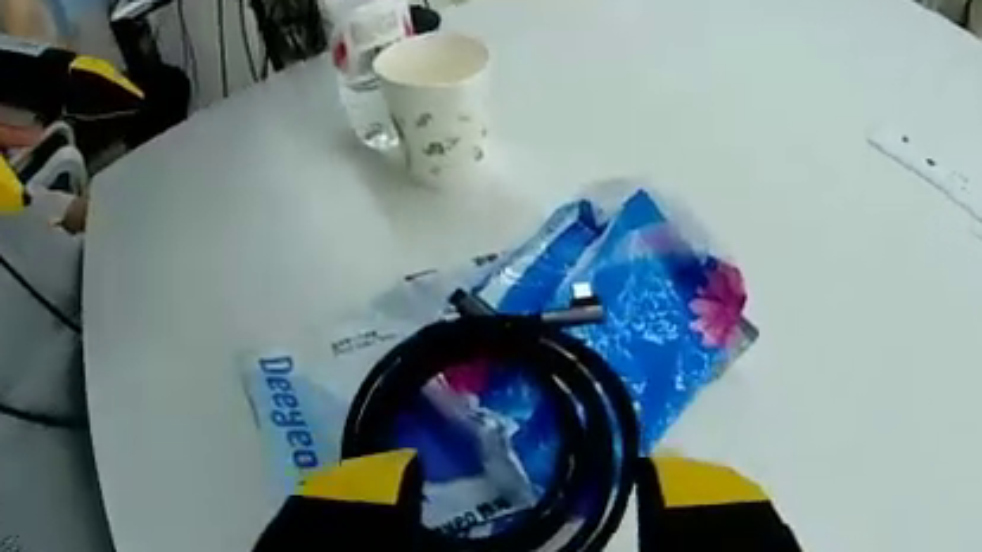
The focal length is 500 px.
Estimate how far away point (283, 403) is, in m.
0.190
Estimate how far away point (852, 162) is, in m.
0.317
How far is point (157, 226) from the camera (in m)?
0.313
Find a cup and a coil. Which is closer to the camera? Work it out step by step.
Cup: at (437, 105), depth: about 26.5 cm
Coil: at (603, 406), depth: about 16.0 cm
Depths: 16.0 < 26.5
Closer: coil
